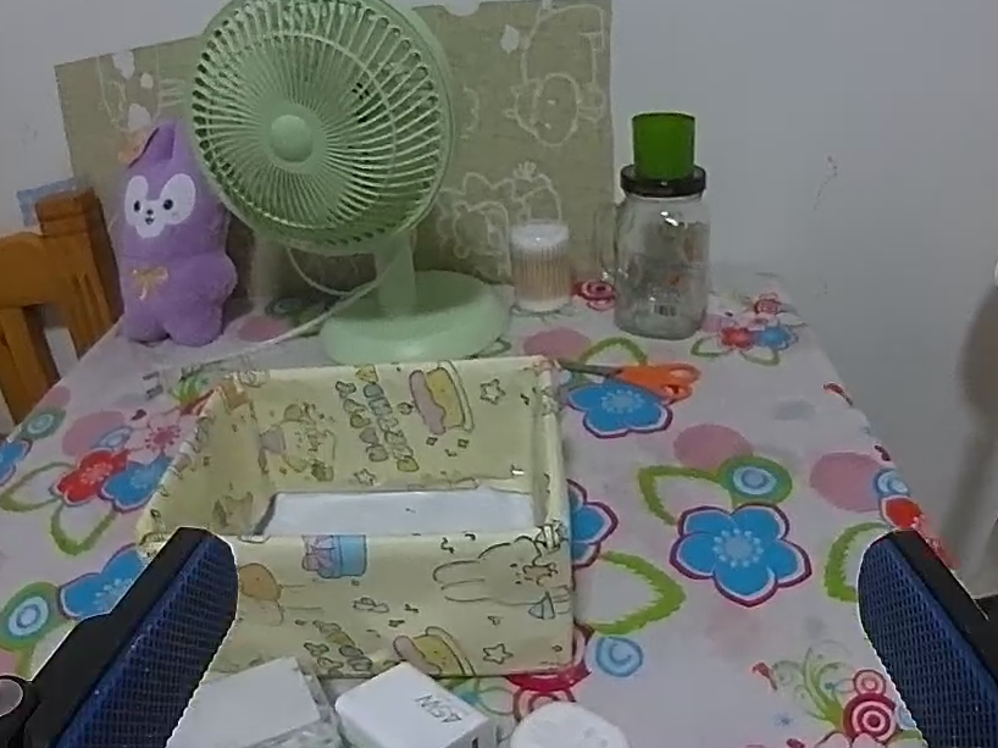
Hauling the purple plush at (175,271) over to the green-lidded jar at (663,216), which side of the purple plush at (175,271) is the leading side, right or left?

right

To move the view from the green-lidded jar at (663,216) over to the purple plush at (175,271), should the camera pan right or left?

left

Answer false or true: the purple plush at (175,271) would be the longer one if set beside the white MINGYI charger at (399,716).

true

